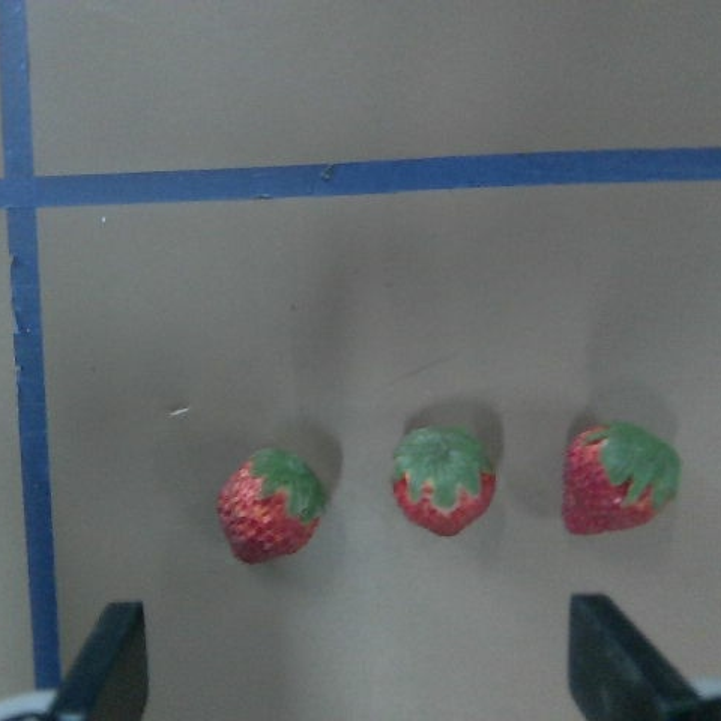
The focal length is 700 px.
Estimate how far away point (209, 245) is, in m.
0.23
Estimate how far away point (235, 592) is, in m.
0.24
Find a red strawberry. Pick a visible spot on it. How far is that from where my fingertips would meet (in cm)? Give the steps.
Where the fingertips would meet: at (352, 613), depth ≈ 16.0 cm
Red strawberry: at (622, 472), depth ≈ 19.6 cm
Ahead = object depth - fingertip depth = 19.6 - 16.0 = 3.6 cm
Right of the fingertips ≈ 7.8 cm
Down from the fingertips ≈ -2.7 cm
Total distance = sqrt(ahead^2 + right^2 + down^2) = sqrt(3.6^2 + 7.8^2 + (-2.7)^2) = 9.0 cm
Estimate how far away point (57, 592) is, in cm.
24.1
